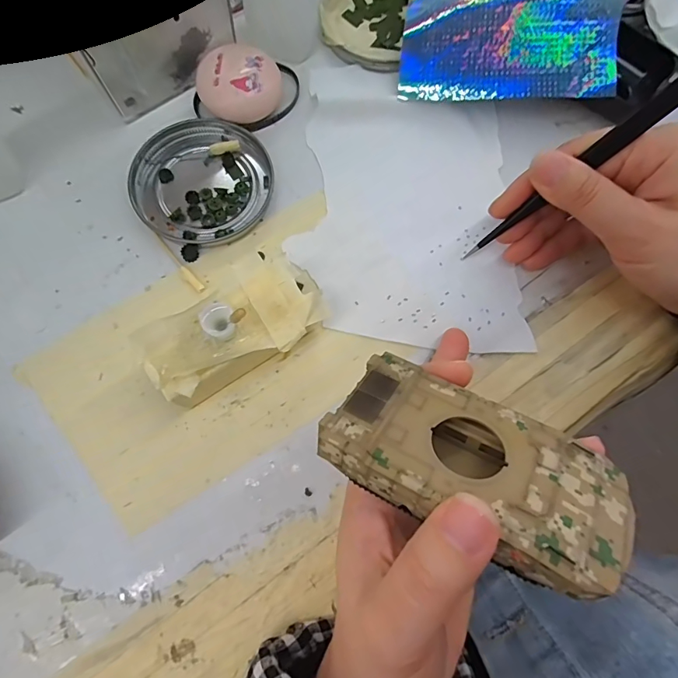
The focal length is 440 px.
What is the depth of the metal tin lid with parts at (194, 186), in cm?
25.3
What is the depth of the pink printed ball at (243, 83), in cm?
26.1
